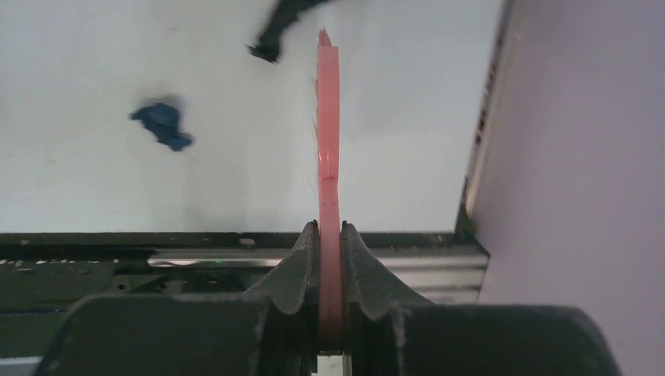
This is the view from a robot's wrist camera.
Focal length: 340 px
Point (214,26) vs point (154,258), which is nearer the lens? point (214,26)
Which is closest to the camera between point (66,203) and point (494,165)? point (66,203)
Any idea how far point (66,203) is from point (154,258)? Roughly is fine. 93 millimeters
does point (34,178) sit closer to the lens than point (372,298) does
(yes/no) no
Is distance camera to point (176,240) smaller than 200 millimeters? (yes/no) no
